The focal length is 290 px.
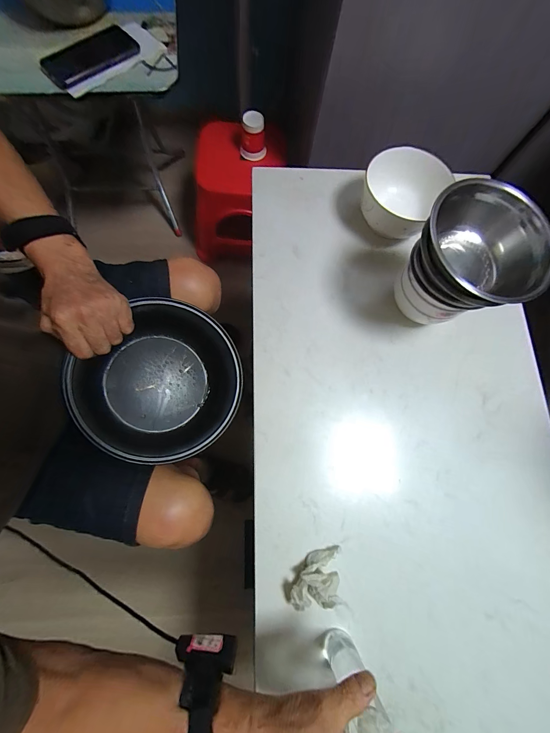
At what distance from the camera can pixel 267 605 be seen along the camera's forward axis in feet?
1.287

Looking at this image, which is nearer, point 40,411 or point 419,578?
point 40,411

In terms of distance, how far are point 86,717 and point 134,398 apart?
12.89 inches

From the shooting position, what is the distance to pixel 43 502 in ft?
1.205

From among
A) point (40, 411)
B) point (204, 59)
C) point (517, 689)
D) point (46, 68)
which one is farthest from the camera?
point (204, 59)

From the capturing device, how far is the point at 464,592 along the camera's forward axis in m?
0.411

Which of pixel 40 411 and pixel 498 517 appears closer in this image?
pixel 40 411

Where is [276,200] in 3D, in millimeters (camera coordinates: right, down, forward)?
(2, -314, 558)

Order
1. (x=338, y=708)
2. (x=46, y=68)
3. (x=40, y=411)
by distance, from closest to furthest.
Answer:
1. (x=338, y=708)
2. (x=40, y=411)
3. (x=46, y=68)

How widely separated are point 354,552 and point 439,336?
37.8cm

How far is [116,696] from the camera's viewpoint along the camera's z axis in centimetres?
25.9

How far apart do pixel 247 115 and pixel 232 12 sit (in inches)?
9.22

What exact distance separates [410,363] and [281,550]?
0.355 meters

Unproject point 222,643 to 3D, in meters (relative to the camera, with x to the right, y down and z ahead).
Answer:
(-0.065, 0.336, 0.340)

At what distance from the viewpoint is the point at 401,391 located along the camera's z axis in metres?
0.478

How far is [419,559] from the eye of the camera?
0.422m

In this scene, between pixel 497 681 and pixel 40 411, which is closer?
pixel 40 411

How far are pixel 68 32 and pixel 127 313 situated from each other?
1.884 ft

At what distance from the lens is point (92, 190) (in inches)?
37.00

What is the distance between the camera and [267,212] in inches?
21.60

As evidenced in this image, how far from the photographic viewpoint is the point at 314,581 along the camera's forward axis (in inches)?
14.77

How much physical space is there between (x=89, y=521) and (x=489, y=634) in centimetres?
57.0

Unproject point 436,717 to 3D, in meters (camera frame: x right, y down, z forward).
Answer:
(0.212, 0.463, 0.376)
